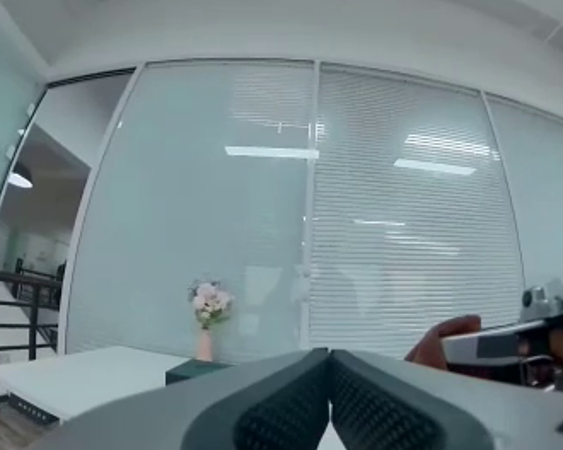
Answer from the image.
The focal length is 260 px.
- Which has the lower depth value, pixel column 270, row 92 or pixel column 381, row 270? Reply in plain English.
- Pretty sure it's pixel column 381, row 270.
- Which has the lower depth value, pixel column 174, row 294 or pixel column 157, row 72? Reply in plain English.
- Pretty sure it's pixel column 174, row 294.
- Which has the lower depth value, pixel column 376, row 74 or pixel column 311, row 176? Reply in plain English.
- Pretty sure it's pixel column 311, row 176.
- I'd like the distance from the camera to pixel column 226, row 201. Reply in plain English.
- Roughly 1.136 meters from the viewpoint.
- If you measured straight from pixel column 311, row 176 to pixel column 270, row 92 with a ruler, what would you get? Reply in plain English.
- Close to 0.555 meters.
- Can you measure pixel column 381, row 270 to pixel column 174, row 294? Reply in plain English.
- My estimate is 0.857 meters.
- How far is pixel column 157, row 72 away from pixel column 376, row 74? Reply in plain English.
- The distance is about 1.320 meters.
